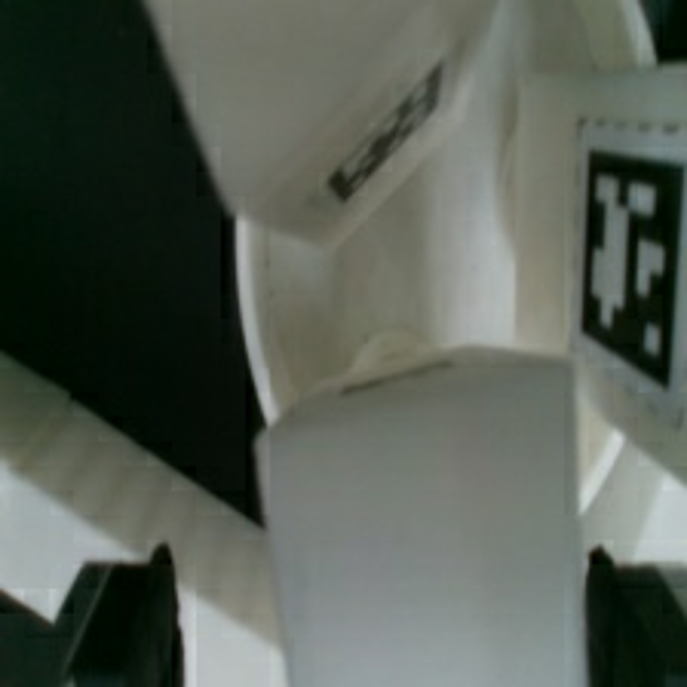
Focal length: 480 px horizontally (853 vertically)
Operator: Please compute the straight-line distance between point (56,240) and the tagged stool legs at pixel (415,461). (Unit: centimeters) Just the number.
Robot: 13.4
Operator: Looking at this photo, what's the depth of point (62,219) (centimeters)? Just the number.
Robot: 14.4
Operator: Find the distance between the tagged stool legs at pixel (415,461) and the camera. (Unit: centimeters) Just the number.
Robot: 5.2
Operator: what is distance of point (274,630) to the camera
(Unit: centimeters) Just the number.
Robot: 13.4
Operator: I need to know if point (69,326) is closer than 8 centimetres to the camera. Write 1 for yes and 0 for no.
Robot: 0
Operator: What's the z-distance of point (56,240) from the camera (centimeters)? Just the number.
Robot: 14.5
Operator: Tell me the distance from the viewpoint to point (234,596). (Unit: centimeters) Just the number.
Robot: 13.4
